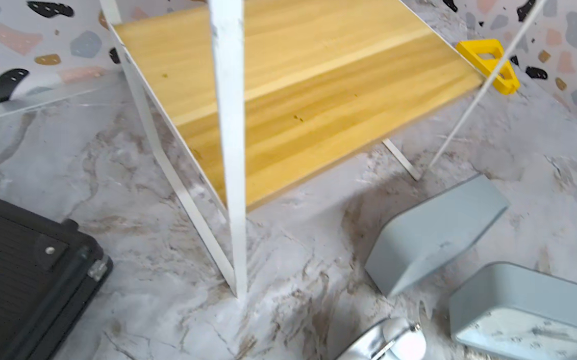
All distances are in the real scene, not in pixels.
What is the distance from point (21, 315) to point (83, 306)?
0.06 metres

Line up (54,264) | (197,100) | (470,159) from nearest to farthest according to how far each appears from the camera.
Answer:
(197,100) < (54,264) < (470,159)

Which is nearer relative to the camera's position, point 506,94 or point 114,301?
point 114,301

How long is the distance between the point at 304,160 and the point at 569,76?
0.67 metres

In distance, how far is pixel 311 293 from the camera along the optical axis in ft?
1.19

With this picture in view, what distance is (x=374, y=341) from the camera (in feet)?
0.84

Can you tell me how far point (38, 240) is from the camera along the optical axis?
0.30m

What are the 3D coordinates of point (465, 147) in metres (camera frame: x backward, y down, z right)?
(-0.505, -0.045, 0.273)

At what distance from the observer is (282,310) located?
13.80 inches

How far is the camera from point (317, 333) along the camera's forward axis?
341 millimetres

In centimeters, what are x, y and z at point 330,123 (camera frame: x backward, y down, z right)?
(-27.6, -4.1, 3.5)

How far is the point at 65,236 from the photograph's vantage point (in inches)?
12.26

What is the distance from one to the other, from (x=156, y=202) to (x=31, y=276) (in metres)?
0.14

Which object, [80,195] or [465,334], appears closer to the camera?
[465,334]

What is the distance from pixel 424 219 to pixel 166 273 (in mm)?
263

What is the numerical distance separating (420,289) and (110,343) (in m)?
0.32

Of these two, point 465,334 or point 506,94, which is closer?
point 465,334

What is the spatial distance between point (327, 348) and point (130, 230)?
0.24 metres

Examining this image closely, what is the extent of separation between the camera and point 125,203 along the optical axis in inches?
15.77

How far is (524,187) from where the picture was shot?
0.47 m

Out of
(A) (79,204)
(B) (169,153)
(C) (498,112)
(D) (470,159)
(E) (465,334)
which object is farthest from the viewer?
(C) (498,112)

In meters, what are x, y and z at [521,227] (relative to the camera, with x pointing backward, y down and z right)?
(-0.436, 0.062, 0.321)

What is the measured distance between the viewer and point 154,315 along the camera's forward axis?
338 millimetres
